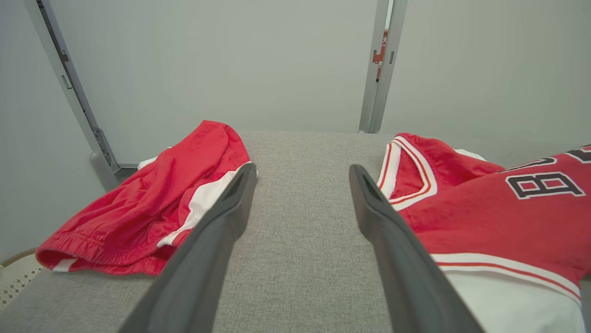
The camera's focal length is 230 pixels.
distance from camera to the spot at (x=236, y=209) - 0.079 metres
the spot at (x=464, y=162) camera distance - 0.288 metres
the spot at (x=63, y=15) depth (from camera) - 0.625 metres
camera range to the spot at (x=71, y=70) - 0.707 metres
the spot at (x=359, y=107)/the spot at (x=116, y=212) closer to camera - the spot at (x=116, y=212)
